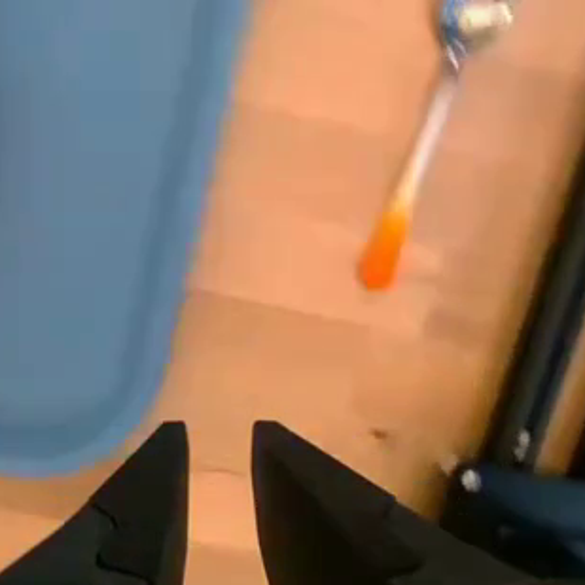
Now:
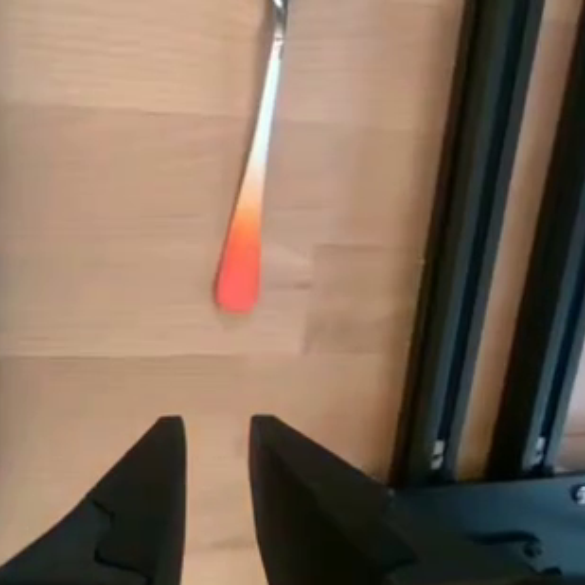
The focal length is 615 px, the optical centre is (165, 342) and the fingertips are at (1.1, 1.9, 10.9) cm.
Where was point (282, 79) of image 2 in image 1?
[447, 119]
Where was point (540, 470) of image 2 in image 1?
out of view
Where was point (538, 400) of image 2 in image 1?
out of view
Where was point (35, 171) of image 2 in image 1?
[249, 156]
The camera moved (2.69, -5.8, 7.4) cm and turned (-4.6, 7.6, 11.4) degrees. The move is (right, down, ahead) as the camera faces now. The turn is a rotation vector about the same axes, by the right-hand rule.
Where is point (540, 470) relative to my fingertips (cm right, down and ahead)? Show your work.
Match in image 1: out of view, so can't triangulate
Estimated depth ~ 29.3 cm
Right of the camera ~ 18.1 cm
Down from the camera ~ 6.2 cm
From the fingertips = (right, down, depth) - fingertips = (18.1, 6.2, 29.3) - (1.1, 1.9, 10.9) = (17.0, 4.3, 18.4) cm
Between the fingers? no
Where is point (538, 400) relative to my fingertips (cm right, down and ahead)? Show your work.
Match in image 1: out of view, so can't triangulate
Estimated depth ~ 28.0 cm
Right of the camera ~ 17.2 cm
Down from the camera ~ 2.7 cm
From the fingertips = (right, down, depth) - fingertips = (17.2, 2.7, 28.0) - (1.1, 1.9, 10.9) = (16.1, 0.8, 17.1) cm
Between the fingers? no
